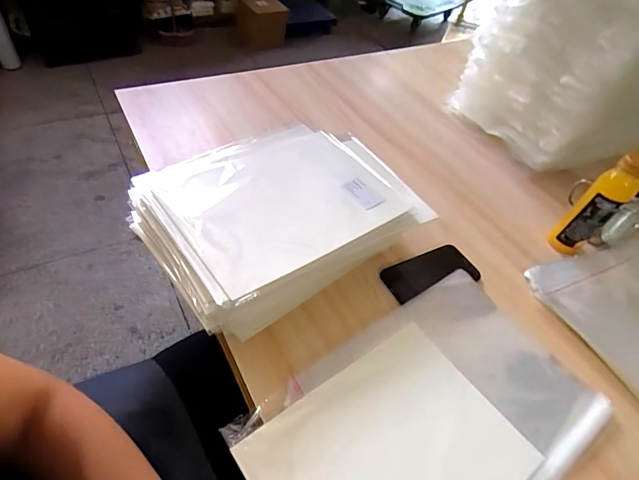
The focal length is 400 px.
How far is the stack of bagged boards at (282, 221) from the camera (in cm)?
58.4
